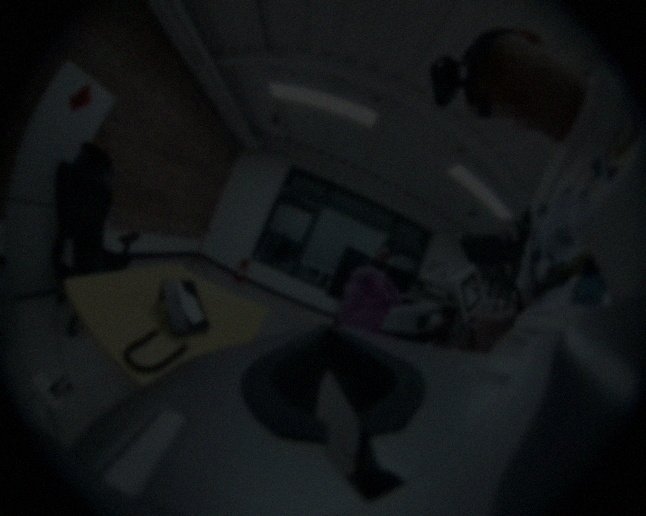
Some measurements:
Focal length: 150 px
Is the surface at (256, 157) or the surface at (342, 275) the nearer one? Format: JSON {"answer": "surface at (342, 275)"}
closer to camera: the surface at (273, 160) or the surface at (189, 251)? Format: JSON {"answer": "surface at (189, 251)"}
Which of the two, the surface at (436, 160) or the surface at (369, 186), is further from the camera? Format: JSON {"answer": "surface at (369, 186)"}
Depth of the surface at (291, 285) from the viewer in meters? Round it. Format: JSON {"answer_m": 2.9}
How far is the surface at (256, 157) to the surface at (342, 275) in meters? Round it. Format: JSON {"answer_m": 3.1}
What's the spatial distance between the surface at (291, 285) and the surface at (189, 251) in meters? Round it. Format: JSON {"answer_m": 2.1}
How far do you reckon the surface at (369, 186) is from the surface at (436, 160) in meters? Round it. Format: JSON {"answer_m": 1.3}
